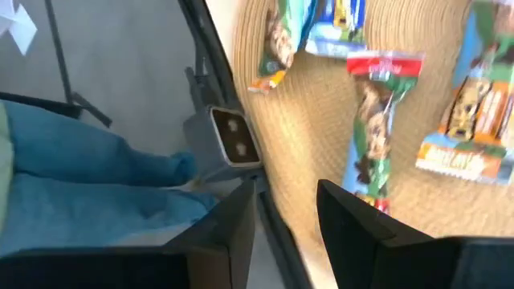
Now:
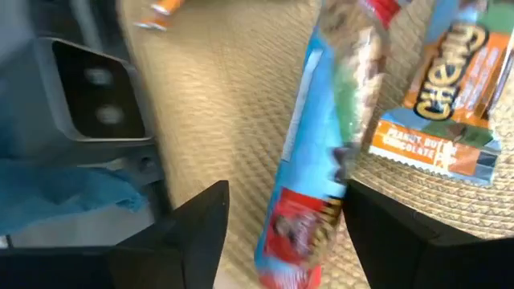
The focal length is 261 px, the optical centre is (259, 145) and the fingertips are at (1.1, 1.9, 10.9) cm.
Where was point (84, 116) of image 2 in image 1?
[230, 151]
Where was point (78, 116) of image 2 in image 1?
[228, 151]
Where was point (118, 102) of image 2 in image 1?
[242, 141]
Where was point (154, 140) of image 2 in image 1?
[262, 163]
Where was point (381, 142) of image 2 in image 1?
[424, 157]
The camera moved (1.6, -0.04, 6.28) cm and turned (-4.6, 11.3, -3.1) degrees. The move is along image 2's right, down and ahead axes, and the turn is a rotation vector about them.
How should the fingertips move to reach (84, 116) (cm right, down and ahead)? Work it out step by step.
Same point in image 1: (230, 151)
Lens distortion: small
Corrected for the turn = (230, 151) rotated by (4.6, -11.3, 3.1) degrees = (176, 127)
Disparity in x = 176 - 84 = 92 px
Pixels from centre = 176 - 259 = -83 px
Depth = (focal length * move right - pixels from centre * move ahead) / disparity = (261 * 1.6 - (-83) * 6.28) / 92 = (417.6 - (-521.24)) / 92 = 938.84 / 92 = 10.2 cm
Right of the camera = (x - centre x) * depth / focal length = (84 - 259) * 10.2 / 261 = -6.8 cm
Down from the camera = (y - centre y) * depth / focal length = (116 - 145) * 10.2 / 261 = -1.1 cm
Offset = (right, down, depth) - fingertips = (-6.8, -1.1, 10.2) - (1.1, 1.9, 10.9) = (-7.9, -3.0, -0.7) cm
Between the fingers? no
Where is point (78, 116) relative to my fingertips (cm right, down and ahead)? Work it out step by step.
Same point in image 1: (228, 151)
Lens distortion: small
Corrected for the turn = (228, 151) rotated by (4.6, -11.3, 3.1) degrees = (174, 127)
Disparity in x = 174 - 78 = 96 px
Pixels from centre = 174 - 259 = -85 px
Depth = (focal length * move right - pixels from centre * move ahead) / disparity = (261 * 1.6 - (-85) * 6.28) / 96 = (417.6 - (-533.8)) / 96 = 951.4 / 96 = 9.9 cm
Right of the camera = (x - centre x) * depth / focal length = (78 - 259) * 9.9 / 261 = -6.9 cm
Down from the camera = (y - centre y) * depth / focal length = (116 - 145) * 9.9 / 261 = -1.1 cm
Offset = (right, down, depth) - fingertips = (-6.9, -1.1, 9.9) - (1.1, 1.9, 10.9) = (-8.0, -3.0, -1.0) cm
Between the fingers? no
